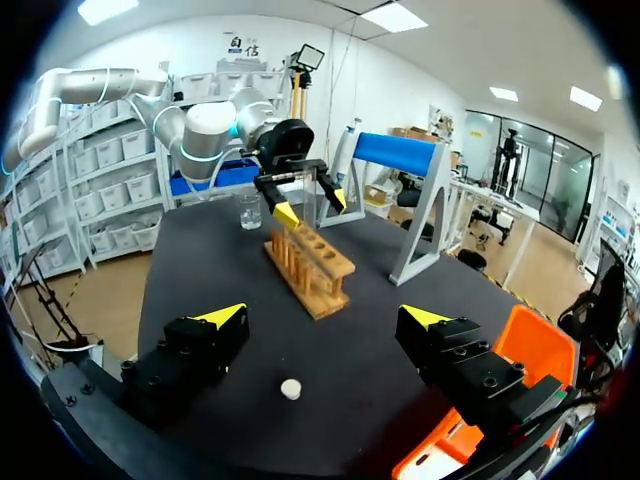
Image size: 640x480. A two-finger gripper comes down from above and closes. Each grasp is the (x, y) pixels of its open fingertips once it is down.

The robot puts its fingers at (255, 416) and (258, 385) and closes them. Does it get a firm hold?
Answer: No

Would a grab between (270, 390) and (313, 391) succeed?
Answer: Yes

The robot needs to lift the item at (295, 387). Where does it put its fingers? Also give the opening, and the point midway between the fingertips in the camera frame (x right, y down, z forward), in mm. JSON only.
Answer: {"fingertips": [[273, 394], [309, 388]], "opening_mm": 43, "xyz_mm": [-38, 185, 195]}

